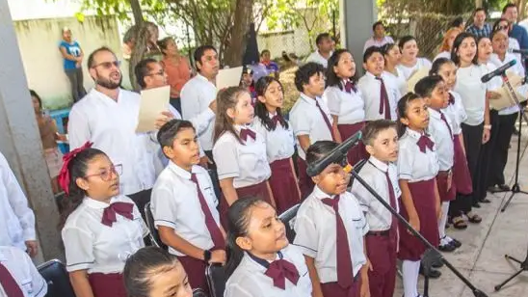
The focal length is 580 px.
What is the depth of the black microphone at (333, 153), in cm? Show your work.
Opposite edges: (307, 174), (362, 135)
Actual span across the view ≈ 29.0 cm
Span in the image = √((362 - 307)² + (174 - 135)²) = 67 px
Depth = focal length × actual span / span in the image = 580 × 29.0 / 67 = 251.0 cm
